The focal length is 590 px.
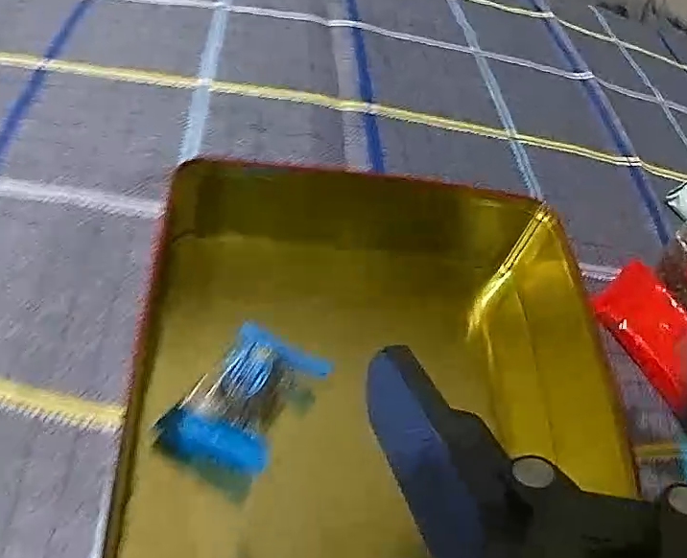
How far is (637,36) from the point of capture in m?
0.59

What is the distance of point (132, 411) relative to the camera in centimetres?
17.0

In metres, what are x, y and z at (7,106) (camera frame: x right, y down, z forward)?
(-0.191, -0.098, 0.290)

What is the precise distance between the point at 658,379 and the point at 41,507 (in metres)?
0.29

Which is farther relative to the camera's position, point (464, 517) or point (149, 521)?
point (149, 521)

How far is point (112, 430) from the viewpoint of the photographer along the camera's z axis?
20.3 centimetres

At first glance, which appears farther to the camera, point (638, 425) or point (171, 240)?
point (638, 425)

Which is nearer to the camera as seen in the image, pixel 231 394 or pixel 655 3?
pixel 231 394

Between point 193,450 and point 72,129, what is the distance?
0.19 m

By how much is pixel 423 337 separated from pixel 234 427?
10.0cm

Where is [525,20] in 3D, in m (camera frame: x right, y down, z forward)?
(0.191, -0.238, 0.521)

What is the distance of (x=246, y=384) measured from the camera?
0.21 m

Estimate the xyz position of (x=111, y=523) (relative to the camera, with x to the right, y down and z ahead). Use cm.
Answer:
(-5.7, 6.8, 14.1)

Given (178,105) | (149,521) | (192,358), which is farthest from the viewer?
(178,105)

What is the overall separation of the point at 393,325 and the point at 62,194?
17.0cm

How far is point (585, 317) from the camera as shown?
0.23m

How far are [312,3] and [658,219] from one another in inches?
12.33

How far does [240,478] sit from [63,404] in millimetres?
72

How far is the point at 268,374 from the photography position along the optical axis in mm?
213

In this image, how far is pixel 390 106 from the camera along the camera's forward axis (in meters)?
0.37

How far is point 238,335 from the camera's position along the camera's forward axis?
0.793 feet

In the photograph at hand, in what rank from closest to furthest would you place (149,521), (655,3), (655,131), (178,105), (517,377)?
(149,521) < (517,377) < (178,105) < (655,131) < (655,3)

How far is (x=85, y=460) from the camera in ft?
0.64
